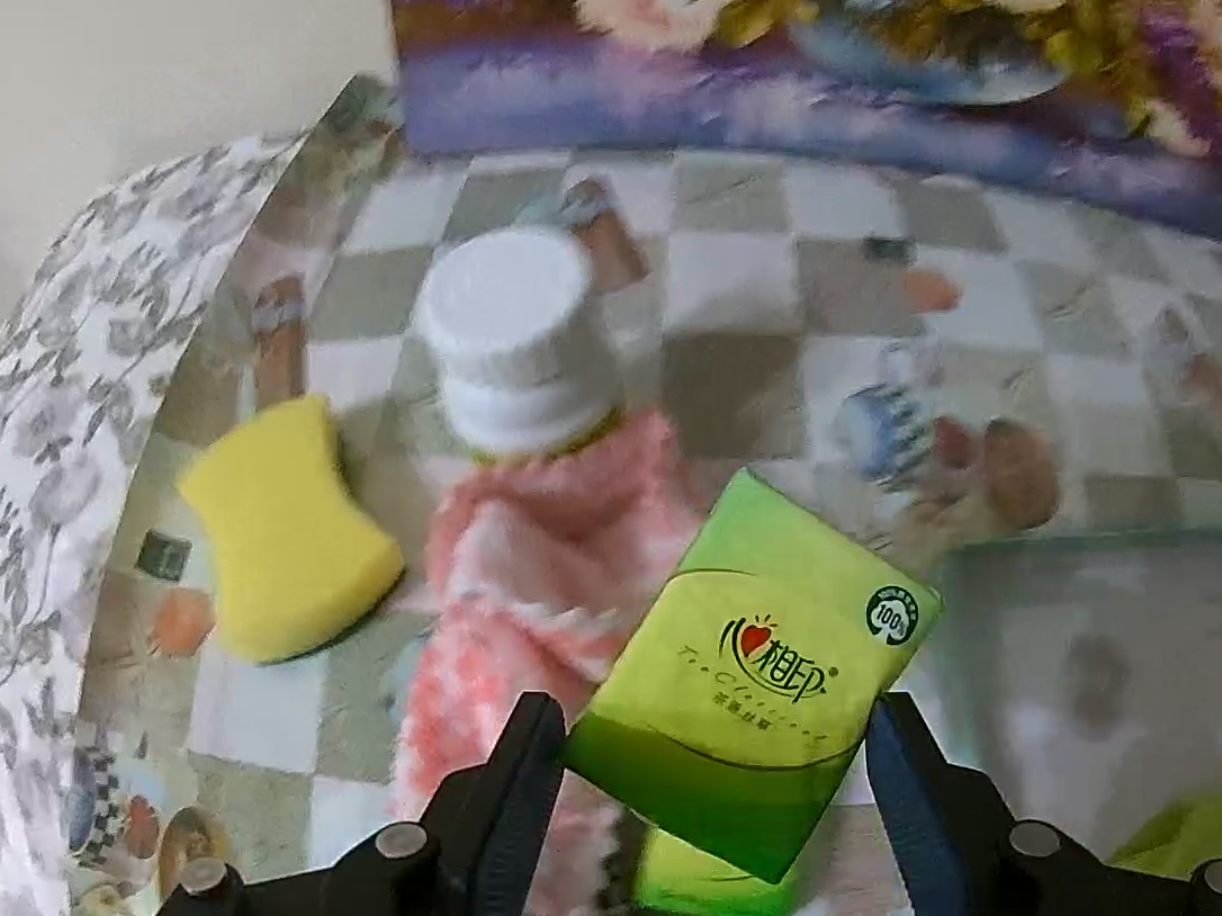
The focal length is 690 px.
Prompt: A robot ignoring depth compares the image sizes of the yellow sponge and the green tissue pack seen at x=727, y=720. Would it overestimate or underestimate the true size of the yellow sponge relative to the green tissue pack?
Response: underestimate

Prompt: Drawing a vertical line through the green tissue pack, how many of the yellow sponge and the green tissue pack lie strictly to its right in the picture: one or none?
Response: none

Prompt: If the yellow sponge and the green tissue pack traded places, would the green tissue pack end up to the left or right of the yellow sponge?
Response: left

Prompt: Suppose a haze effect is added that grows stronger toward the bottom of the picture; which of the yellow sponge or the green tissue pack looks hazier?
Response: the green tissue pack

